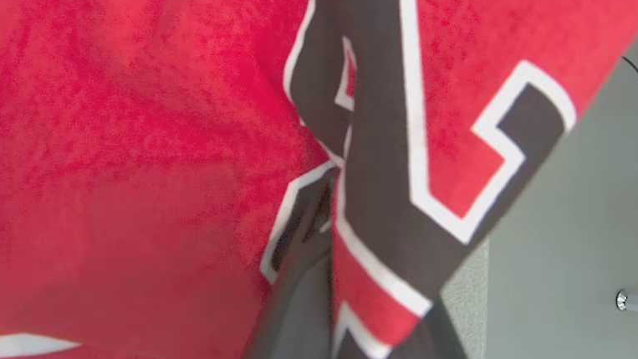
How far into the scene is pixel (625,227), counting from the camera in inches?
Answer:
39.4
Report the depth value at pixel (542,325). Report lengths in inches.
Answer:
36.0
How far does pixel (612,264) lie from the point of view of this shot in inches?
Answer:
39.1
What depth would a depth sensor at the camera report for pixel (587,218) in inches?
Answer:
37.9
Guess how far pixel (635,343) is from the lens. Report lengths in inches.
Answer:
40.2
